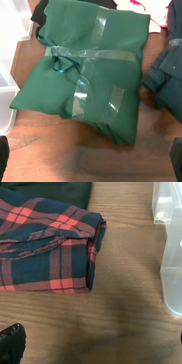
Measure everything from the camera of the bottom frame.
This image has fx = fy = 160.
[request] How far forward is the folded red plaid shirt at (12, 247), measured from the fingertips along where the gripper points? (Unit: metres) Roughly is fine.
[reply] Around 0.14 metres.
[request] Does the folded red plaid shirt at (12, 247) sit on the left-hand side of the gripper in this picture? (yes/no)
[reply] Yes.
